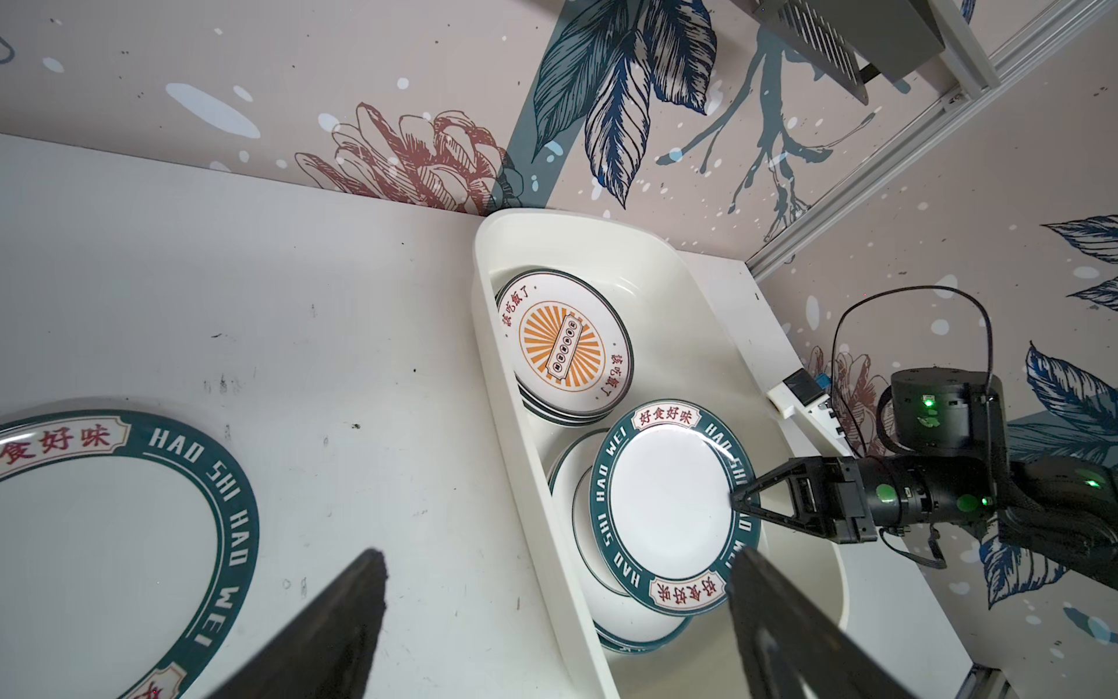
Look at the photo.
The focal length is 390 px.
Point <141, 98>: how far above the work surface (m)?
0.044 meters

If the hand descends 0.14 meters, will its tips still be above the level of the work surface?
Yep

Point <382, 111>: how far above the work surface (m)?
0.088 meters

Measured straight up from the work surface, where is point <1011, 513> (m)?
0.230 meters

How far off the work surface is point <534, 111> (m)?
0.136 meters

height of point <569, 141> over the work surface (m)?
0.116 meters

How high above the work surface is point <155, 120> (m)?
0.027 meters

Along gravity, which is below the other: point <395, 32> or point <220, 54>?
Point <220, 54>

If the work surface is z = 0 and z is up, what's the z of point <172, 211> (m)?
0.000 meters

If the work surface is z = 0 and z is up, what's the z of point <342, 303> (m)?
0.000 meters

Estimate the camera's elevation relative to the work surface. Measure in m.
0.349 meters

